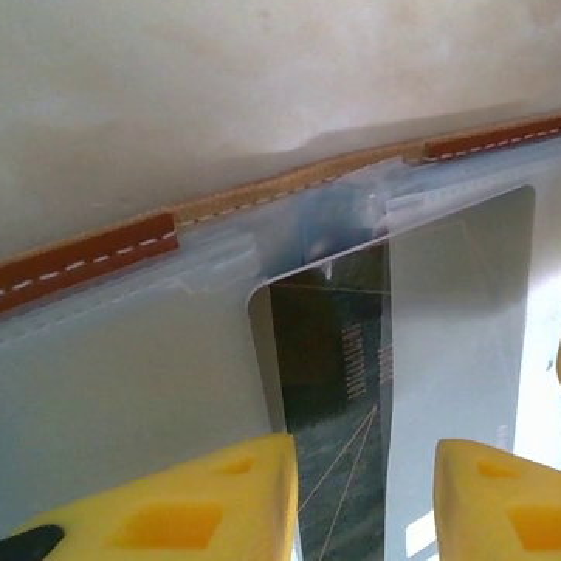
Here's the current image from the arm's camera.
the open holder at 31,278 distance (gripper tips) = 55 millimeters.
